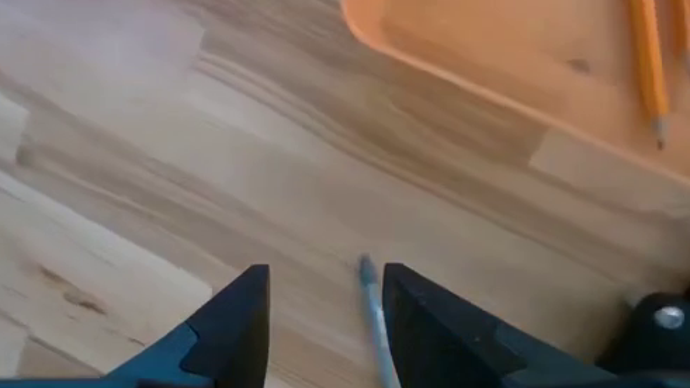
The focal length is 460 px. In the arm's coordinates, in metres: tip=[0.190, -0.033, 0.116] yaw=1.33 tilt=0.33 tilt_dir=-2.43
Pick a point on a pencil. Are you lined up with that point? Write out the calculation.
Pencil: pixel (642, 13)
Going straight down, the gripper lands at: (377, 200)
Offset right in the image ≈ 0.106 m
Offset up in the image ≈ 0.085 m
Image right, in the arm's axes = (cos(yaw), sin(yaw)) = (cos(1.33), sin(1.33)) = (0.238, 0.971)
Image up, in the arm's axes = (-sin(yaw), cos(yaw)) = (-0.971, 0.238)
Move = offset right × image right + offset up × image up = 0.106 × (0.238, 0.971) + 0.085 × (-0.971, 0.238) = (-0.057, 0.123) m
Target = tip + move = (0.190, -0.033) + (-0.057, 0.123) = (0.133, 0.090) m
Length of the move = √((-0.057)² + 0.123²) = 0.136 m
Lined up (within 0.02 m)? 0.136 ≥ 0.02, so no
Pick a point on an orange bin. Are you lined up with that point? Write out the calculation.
Orange bin: pixel (502, 20)
Going straight down, the gripper lands at: (377, 200)
Offset right in the image ≈ 0.052 m
Offset up in the image ≈ 0.085 m
Image right, in the arm's axes = (cos(yaw), sin(yaw)) = (cos(1.33), sin(1.33)) = (0.238, 0.971)
Image up, in the arm's axes = (-sin(yaw), cos(yaw)) = (-0.971, 0.238)
Move = offset right × image right + offset up × image up = 0.052 × (0.238, 0.971) + 0.085 × (-0.971, 0.238) = (-0.070, 0.071) m
Target = tip + move = (0.190, -0.033) + (-0.070, 0.071) = (0.120, 0.038) m
Length of the move = √((-0.070)² + 0.071²) = 0.100 m
Lined up (within 0.02 m)? 0.100 ≥ 0.02, so no
